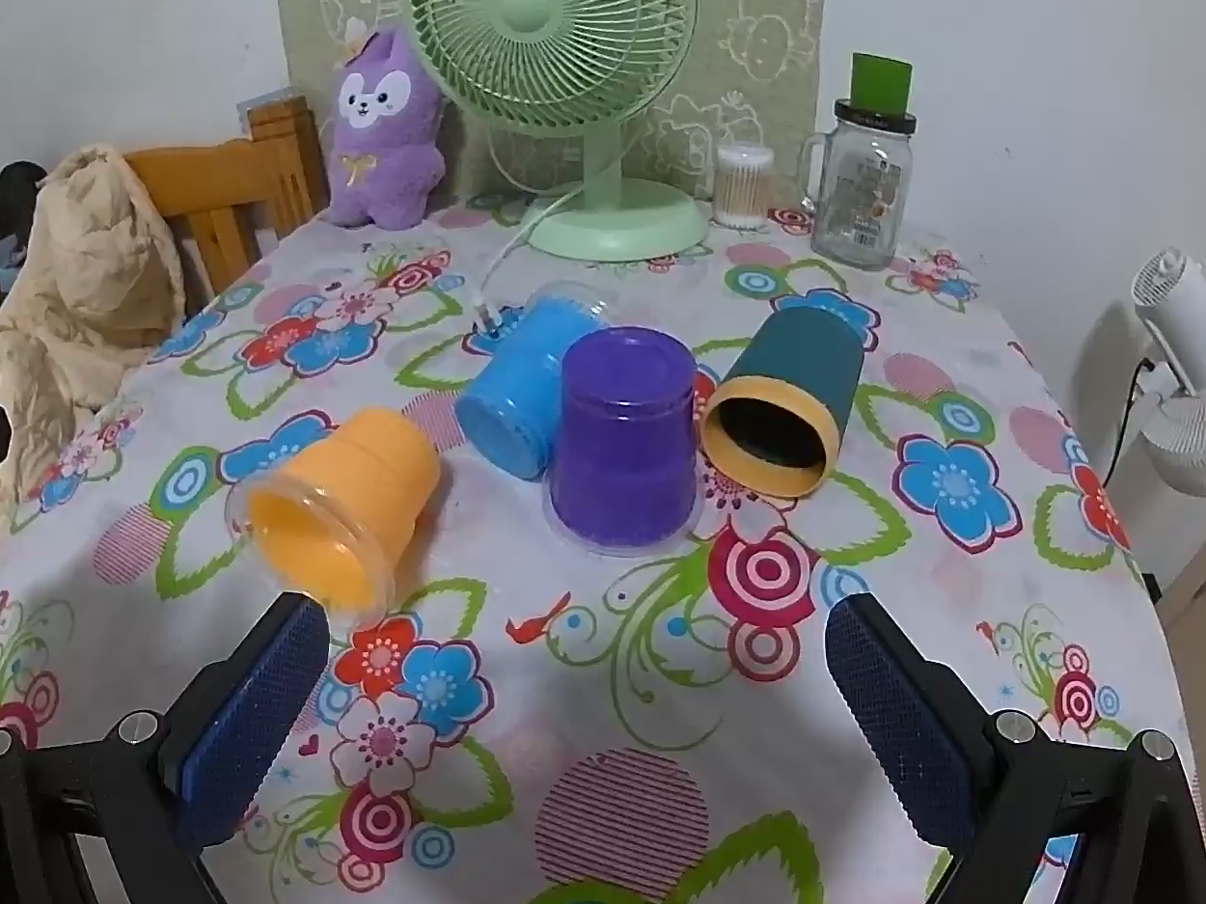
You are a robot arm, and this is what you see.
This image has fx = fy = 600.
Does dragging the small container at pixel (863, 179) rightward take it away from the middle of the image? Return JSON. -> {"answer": "yes"}
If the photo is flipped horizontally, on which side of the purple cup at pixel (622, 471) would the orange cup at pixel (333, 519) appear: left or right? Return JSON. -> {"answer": "right"}
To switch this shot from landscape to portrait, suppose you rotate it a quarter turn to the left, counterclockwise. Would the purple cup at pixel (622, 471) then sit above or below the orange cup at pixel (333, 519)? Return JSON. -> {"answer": "above"}
